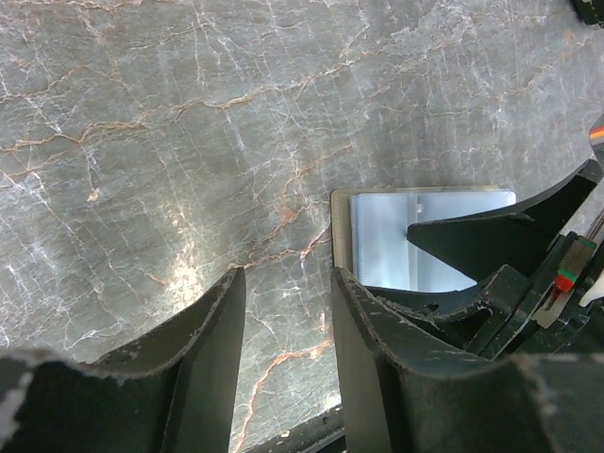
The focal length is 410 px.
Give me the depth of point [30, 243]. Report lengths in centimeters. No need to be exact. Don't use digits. Seventeen centimetres.
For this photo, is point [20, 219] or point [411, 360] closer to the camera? Point [411, 360].
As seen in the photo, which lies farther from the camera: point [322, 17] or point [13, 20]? Point [322, 17].
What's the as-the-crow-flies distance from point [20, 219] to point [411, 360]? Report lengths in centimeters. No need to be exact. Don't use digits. Seventeen centimetres.
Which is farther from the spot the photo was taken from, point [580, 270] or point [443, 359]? Point [580, 270].
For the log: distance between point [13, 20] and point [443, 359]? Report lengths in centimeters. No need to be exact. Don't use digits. Twenty centimetres.
